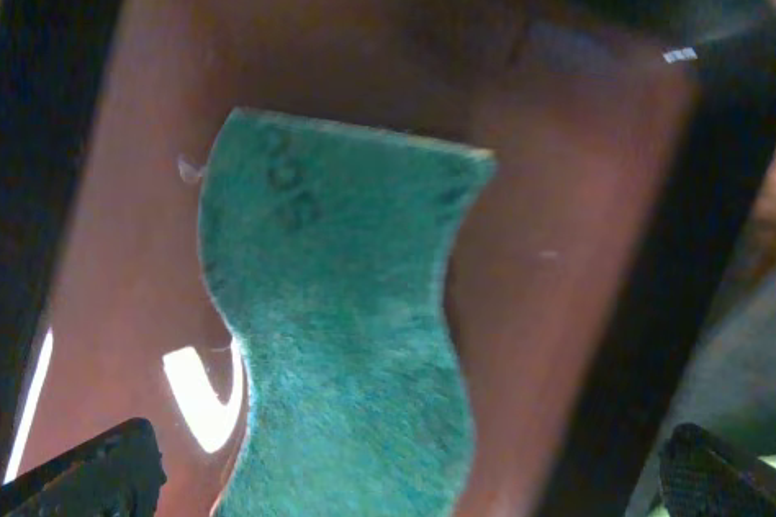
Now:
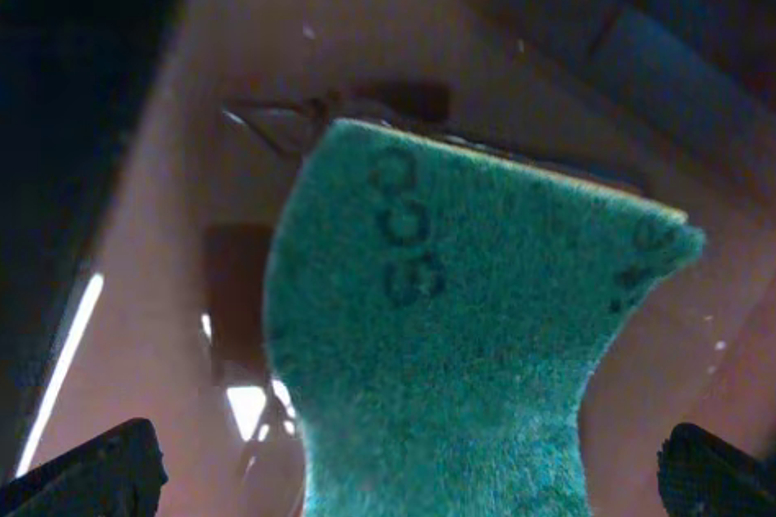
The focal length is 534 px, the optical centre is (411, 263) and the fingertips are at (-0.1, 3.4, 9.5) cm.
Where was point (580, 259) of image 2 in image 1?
[409, 187]
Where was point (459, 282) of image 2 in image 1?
[329, 210]
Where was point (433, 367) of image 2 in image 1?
[320, 273]
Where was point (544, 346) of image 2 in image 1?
[397, 252]
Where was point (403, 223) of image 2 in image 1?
[284, 174]
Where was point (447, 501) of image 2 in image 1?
[347, 374]
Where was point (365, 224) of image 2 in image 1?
[259, 178]
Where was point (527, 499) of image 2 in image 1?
[410, 372]
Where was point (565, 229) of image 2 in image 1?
[395, 168]
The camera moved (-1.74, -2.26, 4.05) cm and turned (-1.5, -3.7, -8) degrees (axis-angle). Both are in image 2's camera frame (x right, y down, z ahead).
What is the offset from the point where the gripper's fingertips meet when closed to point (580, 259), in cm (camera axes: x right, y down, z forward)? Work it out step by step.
In image 1: (409, 187)
Lens distortion: small
Without the rotation = (409, 187) rotated by (1.5, 3.7, 8) degrees = (455, 175)
Parallax in x = 455 − 580 = -125 px
Pixels from centre = 455 − 411 = 44 px
Depth = (focal length × move right − pixels from centre × move ahead) / parallax = (534 × (-1.74) − 44 × 4.05) / (-125) = (-929.16 − 178.2) / (-125) = -1107.36 / (-125) = 8.9 cm
Right of the camera = (x − centre x) × depth / focal length = (580 − 411) × 8.9 / 534 = 2.8 cm
Down from the camera = (y − centre y) × depth / focal length = (259 − 263) × 8.9 / 534 = -0.1 cm
Offset = (right, down, depth) − fingertips = (2.8, -0.1, 8.9) − (-0.1, 3.4, 9.5) = (2.9, -3.5, -0.6) cm
Would the fingertips close on that exact spot? no
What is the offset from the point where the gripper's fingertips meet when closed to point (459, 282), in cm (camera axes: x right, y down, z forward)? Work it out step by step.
In image 1: (329, 210)
Lens distortion: small
Without the rotation = (329, 210) rotated by (1.5, 3.7, 8) degrees = (373, 188)
Parallax in y = 188 − 282 = -94 px
Pixels from centre = 188 − 263 = -75 px
Depth = (focal length × move down − pixels from centre × move ahead) / parallax = (534 × (-2.26) − (-75) × 4.05) / (-94) = (-1206.84 − (-303.75)) / (-94) = -903.09 / (-94) = 9.6 cm
Right of the camera = (x − centre x) × depth / focal length = (459 − 411) × 9.6 / 534 = 0.9 cm
Down from the camera = (y − centre y) × depth / focal length = (282 − 263) × 9.6 / 534 = 0.3 cm
Offset = (right, down, depth) − fingertips = (0.9, 0.3, 9.6) − (-0.1, 3.4, 9.5) = (1.0, -3.1, 0.1) cm
Would the fingertips close on that exact spot? no
